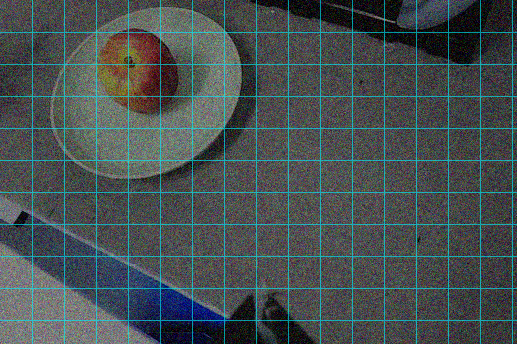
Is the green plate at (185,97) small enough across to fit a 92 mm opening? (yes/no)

no

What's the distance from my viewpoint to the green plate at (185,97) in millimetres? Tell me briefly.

The distance between the lens and the green plate at (185,97) is 459 mm.

